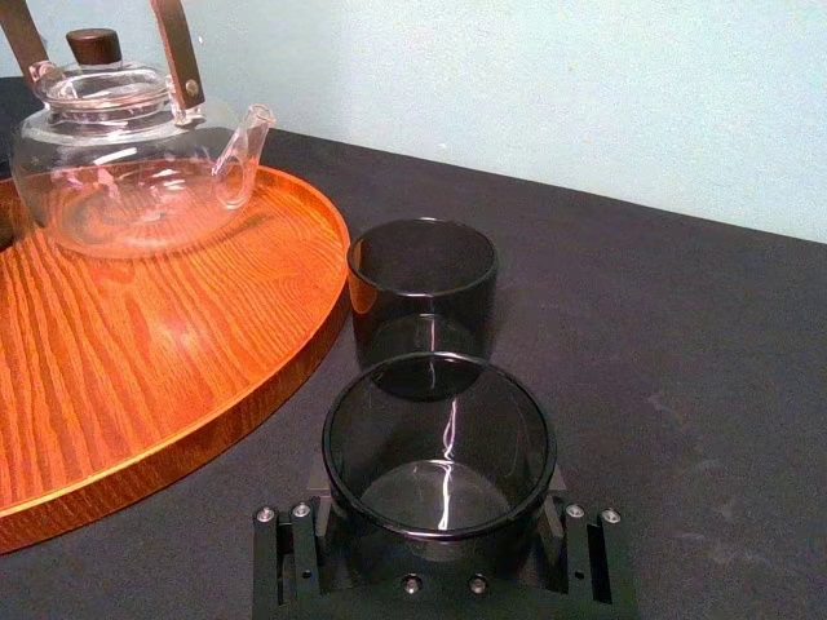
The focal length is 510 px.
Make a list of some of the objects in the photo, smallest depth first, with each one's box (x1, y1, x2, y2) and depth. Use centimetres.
- round wooden tray: [0, 168, 349, 553]; 23.9 cm
- clear glass teapot: [12, 30, 274, 258]; 28.6 cm

